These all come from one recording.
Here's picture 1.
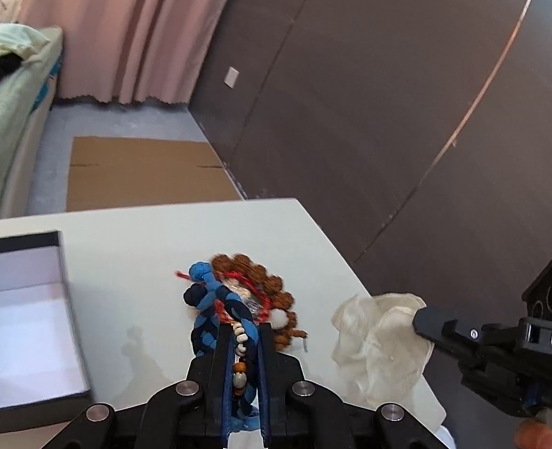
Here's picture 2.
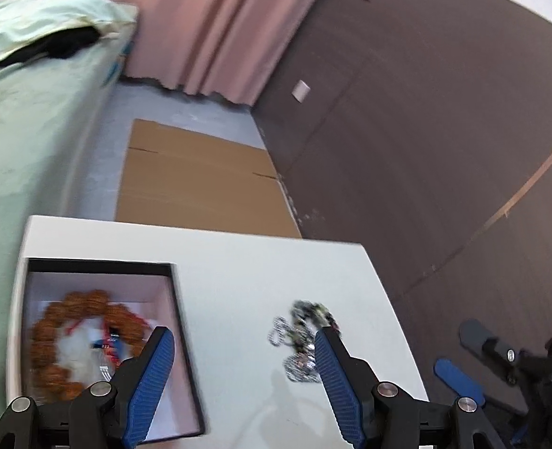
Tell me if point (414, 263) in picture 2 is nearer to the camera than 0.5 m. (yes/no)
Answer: No.
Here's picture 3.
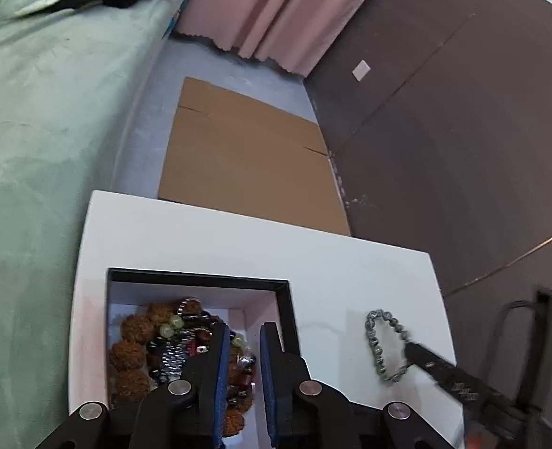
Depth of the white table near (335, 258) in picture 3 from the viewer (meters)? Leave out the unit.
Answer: 0.292
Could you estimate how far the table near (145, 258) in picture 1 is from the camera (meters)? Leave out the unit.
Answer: 0.244
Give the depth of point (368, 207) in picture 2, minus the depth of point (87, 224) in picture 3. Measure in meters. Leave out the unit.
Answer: 0.717
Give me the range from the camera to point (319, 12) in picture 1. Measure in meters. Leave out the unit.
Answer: 0.810
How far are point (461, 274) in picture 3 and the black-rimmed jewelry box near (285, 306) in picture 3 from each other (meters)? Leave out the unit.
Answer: 0.698
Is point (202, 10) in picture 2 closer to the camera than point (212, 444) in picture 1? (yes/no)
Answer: No.
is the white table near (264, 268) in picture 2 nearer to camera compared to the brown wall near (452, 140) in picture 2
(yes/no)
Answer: Yes.
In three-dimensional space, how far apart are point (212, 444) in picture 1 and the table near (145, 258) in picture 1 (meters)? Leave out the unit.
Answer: 0.215
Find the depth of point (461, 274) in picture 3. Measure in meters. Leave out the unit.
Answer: 0.656
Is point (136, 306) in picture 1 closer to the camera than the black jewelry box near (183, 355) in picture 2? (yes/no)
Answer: No.
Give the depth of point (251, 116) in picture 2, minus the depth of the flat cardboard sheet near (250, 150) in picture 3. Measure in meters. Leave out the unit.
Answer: 0.682
